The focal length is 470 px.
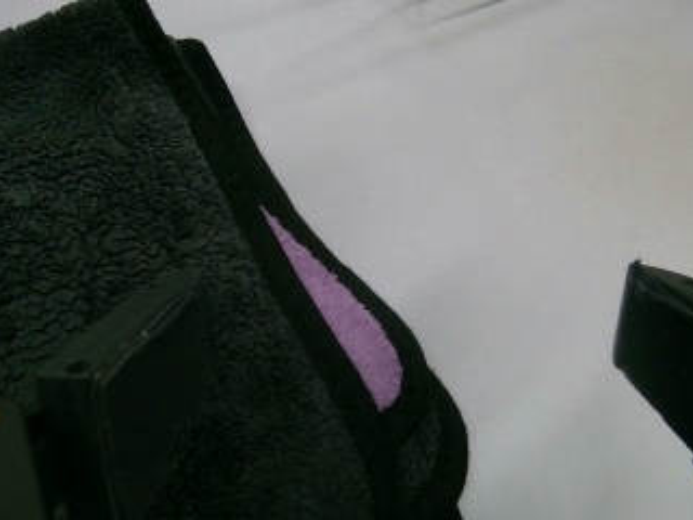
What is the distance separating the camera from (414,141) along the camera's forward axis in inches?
7.96

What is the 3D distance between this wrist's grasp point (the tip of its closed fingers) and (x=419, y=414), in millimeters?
31

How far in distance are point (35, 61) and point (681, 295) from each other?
0.203 m

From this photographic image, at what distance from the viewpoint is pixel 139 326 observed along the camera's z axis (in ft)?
0.228

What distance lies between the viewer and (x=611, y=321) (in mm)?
160

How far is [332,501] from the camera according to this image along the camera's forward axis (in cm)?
9.1

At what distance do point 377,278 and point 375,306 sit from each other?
0.020m

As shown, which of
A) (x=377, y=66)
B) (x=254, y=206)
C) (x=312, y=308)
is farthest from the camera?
(x=377, y=66)

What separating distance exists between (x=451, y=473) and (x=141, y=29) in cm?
18.1

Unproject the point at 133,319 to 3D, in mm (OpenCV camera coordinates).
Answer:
(-32, 9, 72)

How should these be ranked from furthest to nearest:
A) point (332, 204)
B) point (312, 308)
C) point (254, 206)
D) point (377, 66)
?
point (377, 66), point (332, 204), point (254, 206), point (312, 308)

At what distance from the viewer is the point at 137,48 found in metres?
0.170

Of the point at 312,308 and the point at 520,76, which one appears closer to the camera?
the point at 312,308

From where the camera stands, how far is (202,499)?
0.294ft

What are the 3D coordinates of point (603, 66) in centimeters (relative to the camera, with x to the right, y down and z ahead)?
(14.0, -10.6, 24.9)

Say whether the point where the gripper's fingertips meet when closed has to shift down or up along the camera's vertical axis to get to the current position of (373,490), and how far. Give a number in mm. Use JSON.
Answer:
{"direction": "down", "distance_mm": 38}

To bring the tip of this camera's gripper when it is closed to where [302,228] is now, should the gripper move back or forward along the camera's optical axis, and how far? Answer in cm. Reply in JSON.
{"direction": "forward", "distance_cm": 4.6}

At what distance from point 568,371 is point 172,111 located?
158 millimetres

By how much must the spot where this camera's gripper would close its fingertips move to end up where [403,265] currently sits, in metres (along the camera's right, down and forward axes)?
(0.006, -0.006, 0.053)

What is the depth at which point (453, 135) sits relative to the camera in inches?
8.13

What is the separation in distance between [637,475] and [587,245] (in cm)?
8.3

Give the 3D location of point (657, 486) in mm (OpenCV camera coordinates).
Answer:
(89, 65, 130)

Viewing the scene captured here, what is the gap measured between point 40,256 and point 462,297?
0.423ft

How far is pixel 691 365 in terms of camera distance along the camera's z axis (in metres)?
0.072

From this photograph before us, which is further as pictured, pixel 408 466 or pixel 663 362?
pixel 408 466

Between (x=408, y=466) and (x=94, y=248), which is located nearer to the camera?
(x=408, y=466)

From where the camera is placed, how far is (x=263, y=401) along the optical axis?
100 mm
